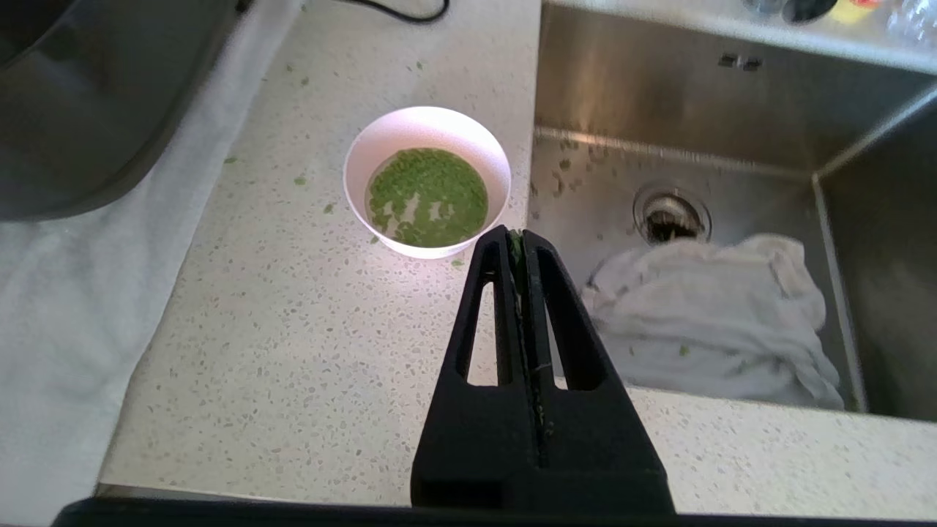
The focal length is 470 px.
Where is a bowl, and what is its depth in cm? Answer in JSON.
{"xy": [427, 138], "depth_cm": 37.1}
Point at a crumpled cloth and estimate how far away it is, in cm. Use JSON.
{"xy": [711, 315], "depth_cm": 60.9}
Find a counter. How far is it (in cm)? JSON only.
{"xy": [307, 323], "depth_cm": 34.0}
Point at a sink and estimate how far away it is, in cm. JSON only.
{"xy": [680, 102], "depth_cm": 60.4}
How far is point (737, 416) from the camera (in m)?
0.336
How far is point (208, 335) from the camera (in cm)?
32.9
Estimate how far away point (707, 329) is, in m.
0.603
